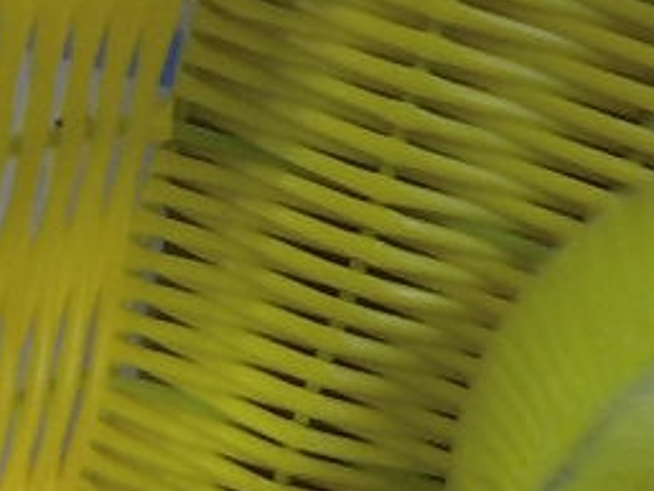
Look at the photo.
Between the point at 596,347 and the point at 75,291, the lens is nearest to the point at 596,347.
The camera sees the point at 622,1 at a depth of 16.0 cm.
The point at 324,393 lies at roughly 19.2 cm from the camera.
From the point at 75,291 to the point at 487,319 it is 6.3 cm.
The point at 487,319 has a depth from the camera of 18.2 cm.
